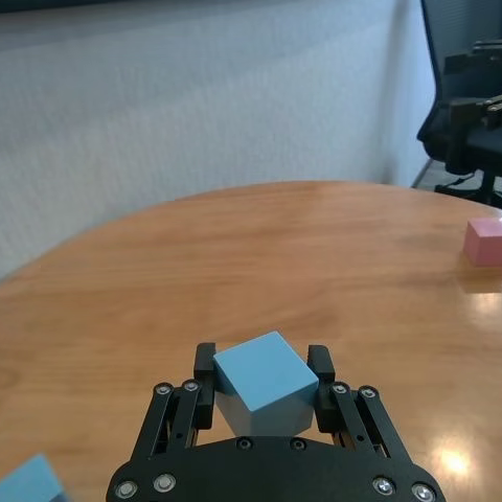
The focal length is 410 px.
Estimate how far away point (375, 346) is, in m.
0.290
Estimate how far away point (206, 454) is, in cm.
10.4
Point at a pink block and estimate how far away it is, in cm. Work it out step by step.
Location: (491, 240)
Endpoints: (490, 218), (490, 266)
Size in pixels = 266 - 218 = 48 px
Real size ≈ 4.3 cm
Distance from the camera = focal length * real size / size in pixels = 410 * 4.3 / 48 = 36.7 cm
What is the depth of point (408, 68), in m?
1.660
